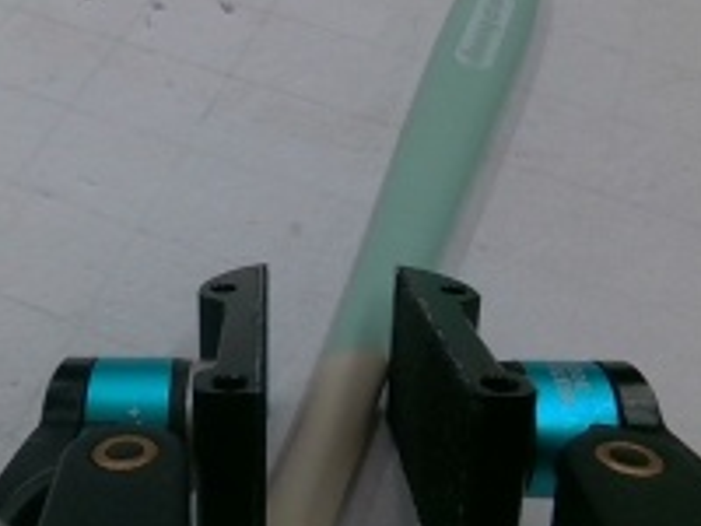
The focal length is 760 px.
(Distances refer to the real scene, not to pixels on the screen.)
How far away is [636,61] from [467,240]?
0.204 ft

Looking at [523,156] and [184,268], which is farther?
[523,156]

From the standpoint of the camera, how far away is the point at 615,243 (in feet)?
0.447

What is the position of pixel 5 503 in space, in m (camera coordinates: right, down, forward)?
(-0.033, 0.023, 0.067)

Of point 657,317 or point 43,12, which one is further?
point 43,12

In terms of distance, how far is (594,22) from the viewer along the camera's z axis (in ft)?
0.557

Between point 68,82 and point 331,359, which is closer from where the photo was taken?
point 331,359

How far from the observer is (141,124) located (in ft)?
0.450

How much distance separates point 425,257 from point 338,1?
67mm

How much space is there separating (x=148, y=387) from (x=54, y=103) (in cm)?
8.0

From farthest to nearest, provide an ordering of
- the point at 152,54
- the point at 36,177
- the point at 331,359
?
the point at 152,54 → the point at 36,177 → the point at 331,359

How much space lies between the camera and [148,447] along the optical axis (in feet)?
0.222

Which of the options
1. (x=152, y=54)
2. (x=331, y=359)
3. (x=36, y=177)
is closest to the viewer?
(x=331, y=359)

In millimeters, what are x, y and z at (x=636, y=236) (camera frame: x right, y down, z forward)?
(49, -4, 138)

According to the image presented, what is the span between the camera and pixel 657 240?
0.453 ft

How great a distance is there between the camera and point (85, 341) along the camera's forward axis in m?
0.111

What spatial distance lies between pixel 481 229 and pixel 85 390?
78 mm

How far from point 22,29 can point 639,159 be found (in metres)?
0.121

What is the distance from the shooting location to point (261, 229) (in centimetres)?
12.7

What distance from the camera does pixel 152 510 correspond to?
6.0 cm

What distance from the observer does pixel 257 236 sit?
0.415 ft

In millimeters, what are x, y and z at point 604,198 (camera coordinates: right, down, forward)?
(44, -11, 142)

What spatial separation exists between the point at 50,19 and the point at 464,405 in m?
0.122
